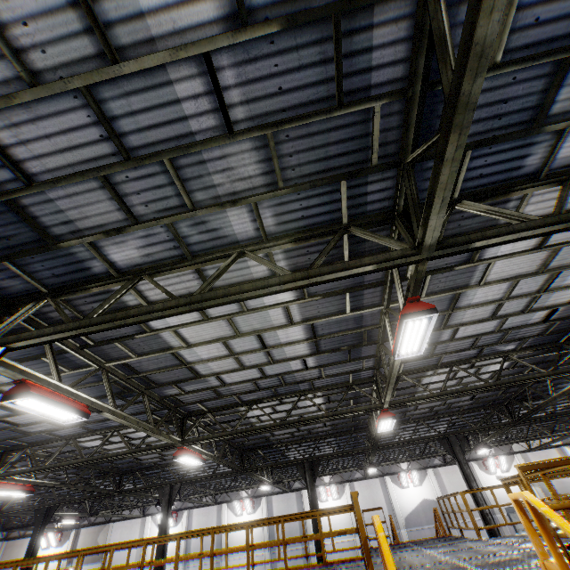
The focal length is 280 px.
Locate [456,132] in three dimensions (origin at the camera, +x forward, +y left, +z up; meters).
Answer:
(2.90, -1.74, 1.55)

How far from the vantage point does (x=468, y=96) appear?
105 inches

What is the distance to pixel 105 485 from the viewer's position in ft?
65.8

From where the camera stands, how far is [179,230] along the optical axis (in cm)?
478

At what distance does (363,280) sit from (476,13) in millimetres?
4601

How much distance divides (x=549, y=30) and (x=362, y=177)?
8.33 ft

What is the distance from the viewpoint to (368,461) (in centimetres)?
2152

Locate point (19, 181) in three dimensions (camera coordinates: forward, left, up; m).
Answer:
(3.88, 3.62, 1.41)

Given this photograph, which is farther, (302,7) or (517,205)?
(517,205)

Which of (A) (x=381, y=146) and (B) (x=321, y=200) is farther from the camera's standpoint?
(B) (x=321, y=200)

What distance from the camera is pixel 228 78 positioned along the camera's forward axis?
10.8ft

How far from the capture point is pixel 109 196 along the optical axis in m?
4.19

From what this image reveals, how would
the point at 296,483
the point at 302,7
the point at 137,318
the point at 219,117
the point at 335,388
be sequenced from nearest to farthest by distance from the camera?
the point at 302,7 < the point at 219,117 < the point at 137,318 < the point at 335,388 < the point at 296,483

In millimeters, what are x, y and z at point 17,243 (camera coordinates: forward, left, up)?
(4602, 4321, 669)

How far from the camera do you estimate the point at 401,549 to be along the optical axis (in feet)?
34.1

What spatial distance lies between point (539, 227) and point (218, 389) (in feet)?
31.1

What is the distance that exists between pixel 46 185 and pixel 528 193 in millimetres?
7614

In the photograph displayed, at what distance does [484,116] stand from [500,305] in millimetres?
5751

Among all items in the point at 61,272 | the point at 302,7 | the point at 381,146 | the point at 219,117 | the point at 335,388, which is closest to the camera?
the point at 302,7

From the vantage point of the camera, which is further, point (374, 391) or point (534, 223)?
point (374, 391)

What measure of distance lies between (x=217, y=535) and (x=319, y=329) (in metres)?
30.1

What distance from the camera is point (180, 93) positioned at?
11.0 ft

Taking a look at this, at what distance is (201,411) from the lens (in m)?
11.1
